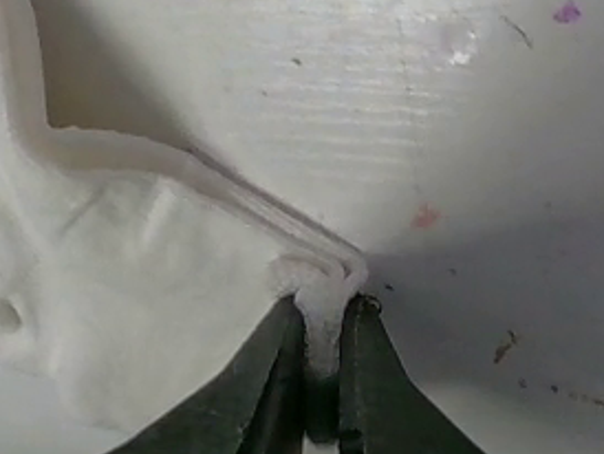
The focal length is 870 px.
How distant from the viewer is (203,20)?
0.426 ft

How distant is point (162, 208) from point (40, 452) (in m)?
0.149

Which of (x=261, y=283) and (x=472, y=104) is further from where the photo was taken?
(x=261, y=283)

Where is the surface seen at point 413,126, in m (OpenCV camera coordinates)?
(0.016, -0.014, 0.123)

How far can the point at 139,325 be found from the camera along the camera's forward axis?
0.183 m

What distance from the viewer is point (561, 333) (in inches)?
5.28

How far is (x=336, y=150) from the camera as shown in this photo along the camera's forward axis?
0.133m

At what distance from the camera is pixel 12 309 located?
199mm

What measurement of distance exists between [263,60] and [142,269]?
0.187 feet

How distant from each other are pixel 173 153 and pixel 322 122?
32 mm

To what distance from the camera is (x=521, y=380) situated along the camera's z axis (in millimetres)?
145

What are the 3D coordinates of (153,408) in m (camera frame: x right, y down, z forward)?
(-0.034, 0.042, 0.202)

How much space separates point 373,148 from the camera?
0.129 m

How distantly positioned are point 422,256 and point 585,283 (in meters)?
0.026

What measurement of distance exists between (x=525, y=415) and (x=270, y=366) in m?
0.061

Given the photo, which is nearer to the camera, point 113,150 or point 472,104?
point 472,104

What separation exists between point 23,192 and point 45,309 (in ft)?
0.130

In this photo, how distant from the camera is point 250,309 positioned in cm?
16.4

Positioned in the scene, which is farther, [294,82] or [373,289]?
[373,289]

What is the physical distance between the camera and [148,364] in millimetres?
192

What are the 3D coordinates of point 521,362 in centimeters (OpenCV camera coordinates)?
(3.7, 2.3, 14.3)
